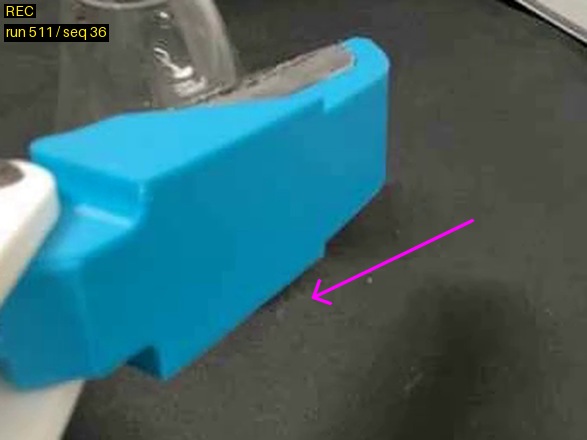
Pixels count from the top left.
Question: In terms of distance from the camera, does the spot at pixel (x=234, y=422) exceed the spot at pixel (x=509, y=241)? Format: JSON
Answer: {"estimate": false}

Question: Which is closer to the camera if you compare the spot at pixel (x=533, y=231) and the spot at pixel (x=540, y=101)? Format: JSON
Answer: {"estimate": "spot at pixel (x=533, y=231)"}

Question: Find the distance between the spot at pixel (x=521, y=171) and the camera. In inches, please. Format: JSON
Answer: {"estimate_in": 10.9}

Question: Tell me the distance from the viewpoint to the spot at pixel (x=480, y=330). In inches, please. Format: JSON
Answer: {"estimate_in": 9.0}

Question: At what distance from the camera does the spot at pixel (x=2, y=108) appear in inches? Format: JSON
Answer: {"estimate_in": 12.2}

